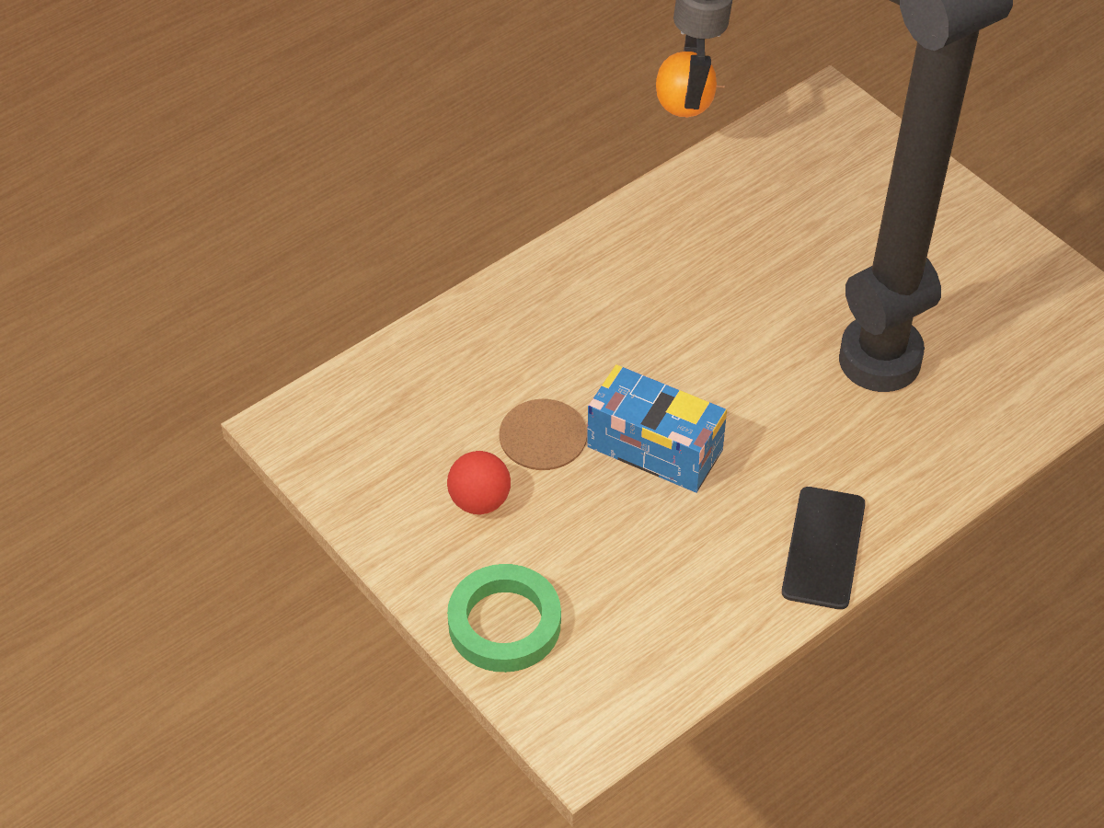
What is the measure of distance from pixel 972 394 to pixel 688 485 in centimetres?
34.5

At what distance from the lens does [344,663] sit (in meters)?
3.091

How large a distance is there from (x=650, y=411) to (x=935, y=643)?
1.124m

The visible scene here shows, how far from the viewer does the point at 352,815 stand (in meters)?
2.933

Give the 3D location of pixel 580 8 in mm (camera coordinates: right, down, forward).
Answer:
(57, -794, 4019)

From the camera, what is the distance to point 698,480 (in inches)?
85.20

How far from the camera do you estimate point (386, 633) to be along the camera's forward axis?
3.124 m

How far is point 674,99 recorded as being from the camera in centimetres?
236.4

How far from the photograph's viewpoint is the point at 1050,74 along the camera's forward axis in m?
3.898

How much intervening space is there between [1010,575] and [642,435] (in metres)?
1.227

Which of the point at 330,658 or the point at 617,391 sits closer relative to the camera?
the point at 617,391

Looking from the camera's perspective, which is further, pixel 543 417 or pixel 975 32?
pixel 543 417

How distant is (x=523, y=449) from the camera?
7.254ft

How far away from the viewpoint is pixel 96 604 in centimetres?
315.8

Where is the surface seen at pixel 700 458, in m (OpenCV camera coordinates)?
(0.155, 0.046, 2.133)

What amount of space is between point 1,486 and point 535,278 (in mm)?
1300

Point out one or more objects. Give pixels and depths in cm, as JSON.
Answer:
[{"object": "ball", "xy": [478, 482], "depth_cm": 211.3}, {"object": "box", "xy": [656, 428], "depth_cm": 214.1}]

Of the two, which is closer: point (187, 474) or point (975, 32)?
point (975, 32)
